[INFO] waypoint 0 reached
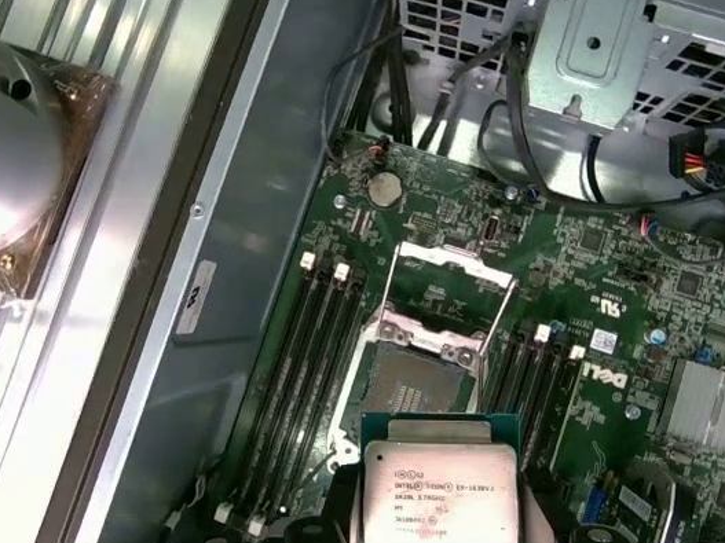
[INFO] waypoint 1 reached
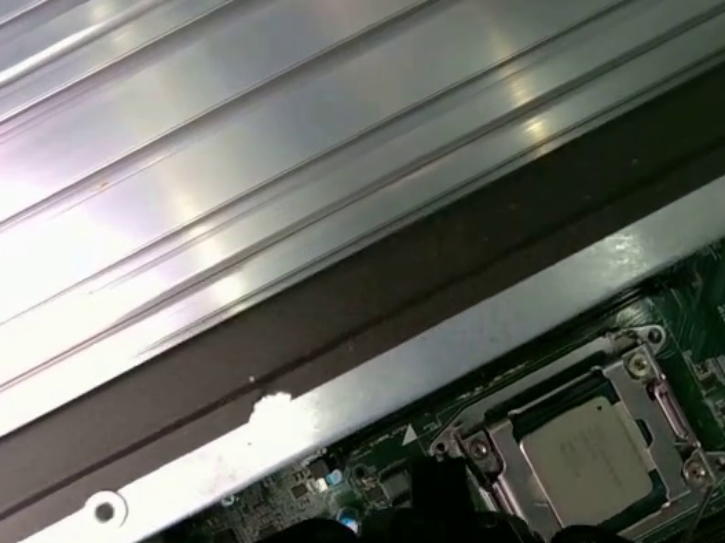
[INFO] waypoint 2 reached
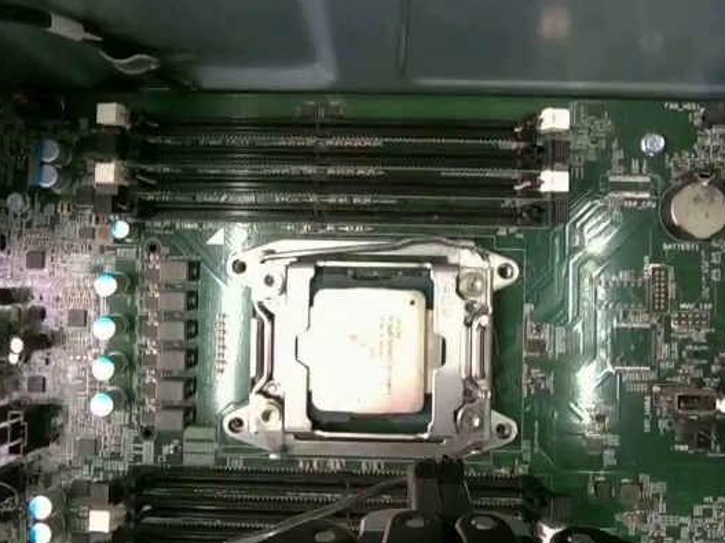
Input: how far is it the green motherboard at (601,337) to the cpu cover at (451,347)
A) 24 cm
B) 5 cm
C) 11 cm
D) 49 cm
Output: B
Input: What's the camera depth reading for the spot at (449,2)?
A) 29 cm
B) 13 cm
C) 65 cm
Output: B
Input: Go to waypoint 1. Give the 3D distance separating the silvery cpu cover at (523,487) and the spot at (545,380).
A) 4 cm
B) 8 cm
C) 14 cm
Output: A
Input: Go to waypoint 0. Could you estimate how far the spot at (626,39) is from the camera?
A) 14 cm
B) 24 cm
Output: B
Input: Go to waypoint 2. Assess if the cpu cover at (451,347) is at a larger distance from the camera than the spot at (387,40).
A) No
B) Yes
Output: B
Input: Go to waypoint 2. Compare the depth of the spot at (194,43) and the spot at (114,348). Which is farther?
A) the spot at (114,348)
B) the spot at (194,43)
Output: A
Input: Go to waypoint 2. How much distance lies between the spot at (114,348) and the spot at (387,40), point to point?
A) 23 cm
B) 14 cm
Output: B
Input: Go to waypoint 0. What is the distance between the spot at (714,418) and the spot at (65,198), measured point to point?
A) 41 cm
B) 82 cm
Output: A
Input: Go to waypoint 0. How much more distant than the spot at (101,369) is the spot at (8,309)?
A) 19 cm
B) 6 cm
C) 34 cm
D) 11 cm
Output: A
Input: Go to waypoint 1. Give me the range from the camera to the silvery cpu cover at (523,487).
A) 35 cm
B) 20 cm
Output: B
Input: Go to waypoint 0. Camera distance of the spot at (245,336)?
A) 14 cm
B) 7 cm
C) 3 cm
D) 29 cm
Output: D
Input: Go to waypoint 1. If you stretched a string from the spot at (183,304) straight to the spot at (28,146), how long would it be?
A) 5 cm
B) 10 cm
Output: B
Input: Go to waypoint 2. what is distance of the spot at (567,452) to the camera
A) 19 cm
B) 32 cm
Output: A
